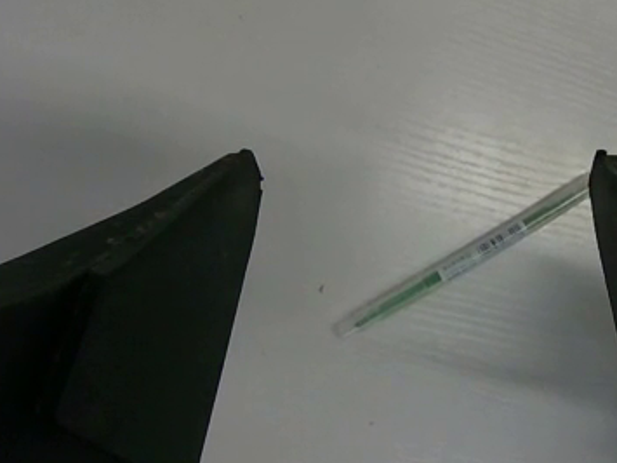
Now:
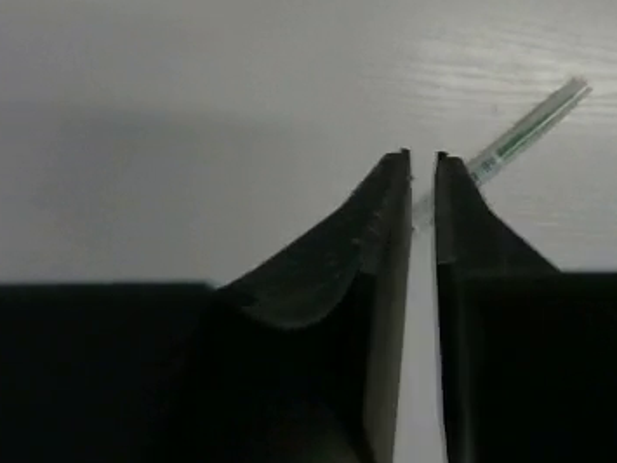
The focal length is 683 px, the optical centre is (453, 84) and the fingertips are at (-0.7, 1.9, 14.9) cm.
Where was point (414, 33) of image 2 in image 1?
[428, 114]
